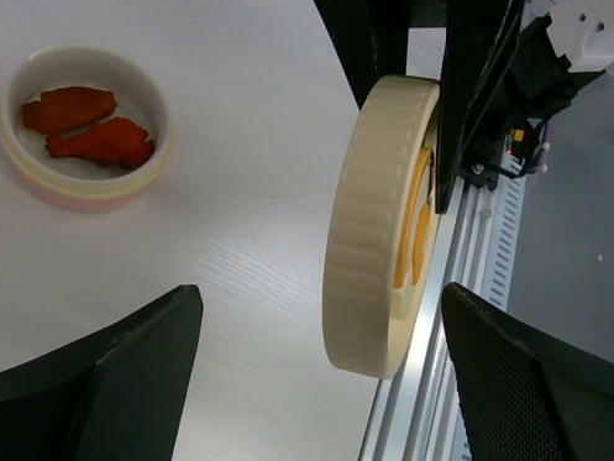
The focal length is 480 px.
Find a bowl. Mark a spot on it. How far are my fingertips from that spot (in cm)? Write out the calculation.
Where the fingertips would meet: pixel (317, 296), depth ~ 14.9 cm
Bowl: pixel (78, 184), depth ~ 31.7 cm
Forward = object depth - fingertip depth = 31.7 - 14.9 = 16.8 cm
Right of the fingertips ~ -15.7 cm
Down from the fingertips ~ -5.2 cm
Distance = sqrt(forward**2 + right**2 + down**2) = sqrt(16.8**2 + (-15.7)**2 + (-5.2)**2) = 23.6 cm
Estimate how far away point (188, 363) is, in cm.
13.6
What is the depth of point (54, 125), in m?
0.344
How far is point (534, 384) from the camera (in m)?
0.083
